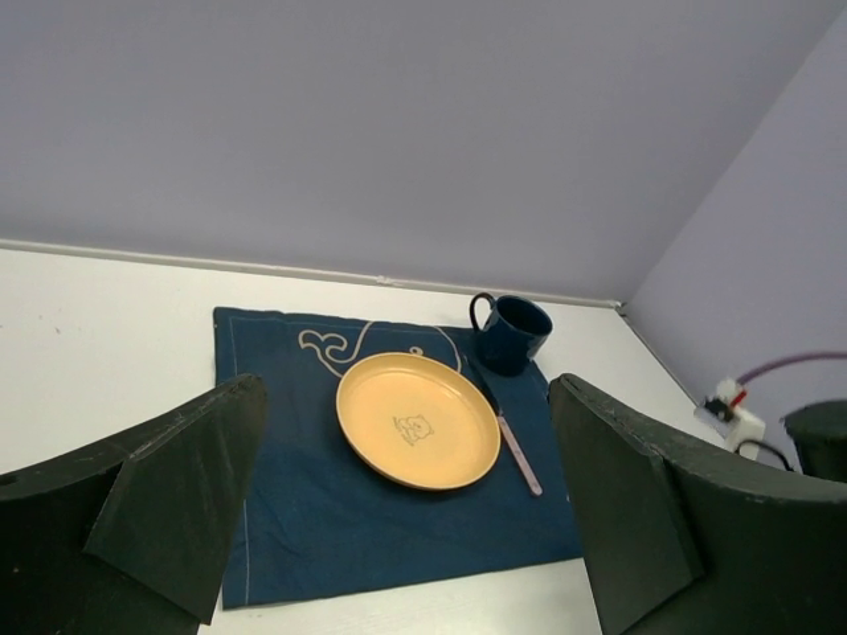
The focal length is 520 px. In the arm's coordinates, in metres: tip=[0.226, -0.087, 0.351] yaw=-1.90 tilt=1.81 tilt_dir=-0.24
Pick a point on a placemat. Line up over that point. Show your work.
Placemat: pixel (327, 529)
Going straight down, the gripper lands: below the image
Gap right in the image ≈ 0.030 m
Gap up in the image ≈ 0.160 m
Image right, in the arm's axes = (cos(yaw), sin(yaw)) = (cos(-1.90), sin(-1.90)) = (-0.323, -0.946)
Image up, in the arm's axes = (-sin(yaw), cos(yaw)) = (0.946, -0.323)
Move = gap right × image right + gap up × image up = 0.030 × (-0.323, -0.946) + 0.160 × (0.946, -0.323) = (0.142, -0.080) m
New position = tip + move = (0.226, -0.087) + (0.142, -0.080) = (0.368, -0.167) m
Distance to move = √(0.142² + (-0.080)²) = 0.163 m
Lined up before the move (within 0.02 m)? 0.163 ≥ 0.02, so no
